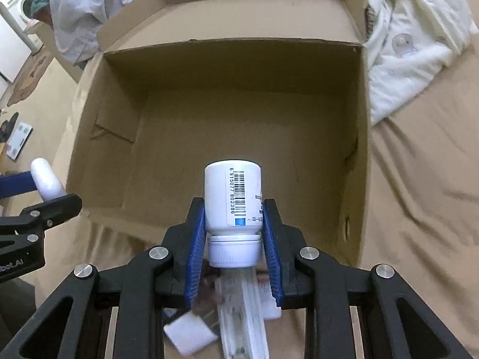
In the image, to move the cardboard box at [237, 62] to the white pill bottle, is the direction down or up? Down.
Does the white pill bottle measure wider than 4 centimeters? No.
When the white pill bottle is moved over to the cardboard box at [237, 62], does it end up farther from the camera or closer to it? Farther.
